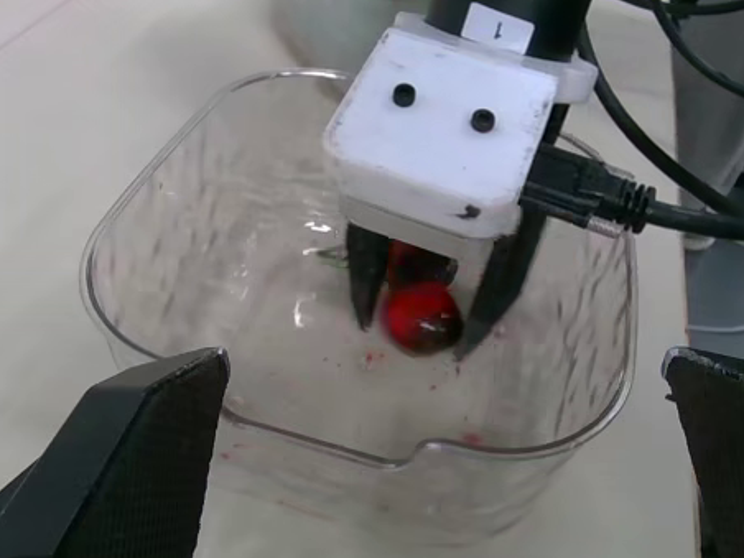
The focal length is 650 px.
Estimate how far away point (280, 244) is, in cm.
29.3
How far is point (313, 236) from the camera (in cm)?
30.0
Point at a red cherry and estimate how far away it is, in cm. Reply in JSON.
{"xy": [418, 313], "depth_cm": 25.1}
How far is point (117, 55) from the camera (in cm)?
37.9
